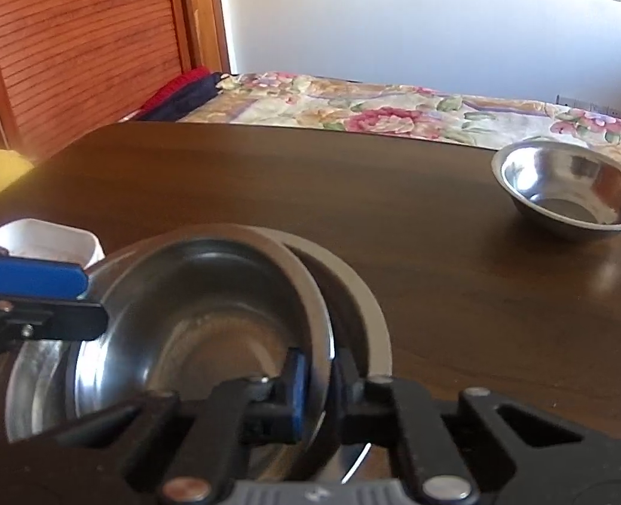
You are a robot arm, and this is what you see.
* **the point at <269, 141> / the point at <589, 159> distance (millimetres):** 316
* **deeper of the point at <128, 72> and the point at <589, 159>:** point at <128, 72>
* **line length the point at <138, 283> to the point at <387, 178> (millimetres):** 256
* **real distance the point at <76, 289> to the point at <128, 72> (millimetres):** 1179
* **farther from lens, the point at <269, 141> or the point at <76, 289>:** point at <269, 141>
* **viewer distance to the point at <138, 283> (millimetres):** 177
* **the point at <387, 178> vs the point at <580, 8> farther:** point at <580, 8>
